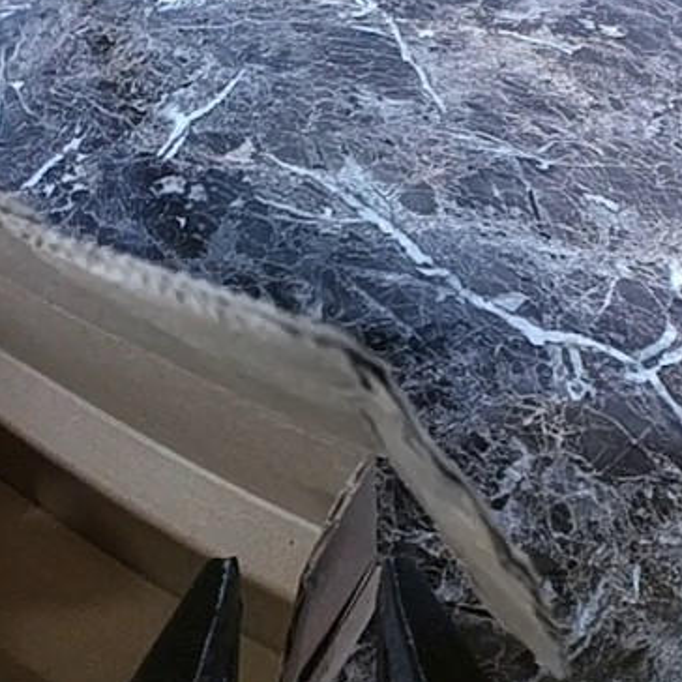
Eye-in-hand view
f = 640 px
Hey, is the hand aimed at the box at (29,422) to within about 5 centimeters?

no

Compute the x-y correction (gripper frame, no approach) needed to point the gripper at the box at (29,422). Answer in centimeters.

left: 9.2 centimeters / down: 4.4 centimeters

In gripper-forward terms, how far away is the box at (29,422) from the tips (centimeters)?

8.9 centimeters

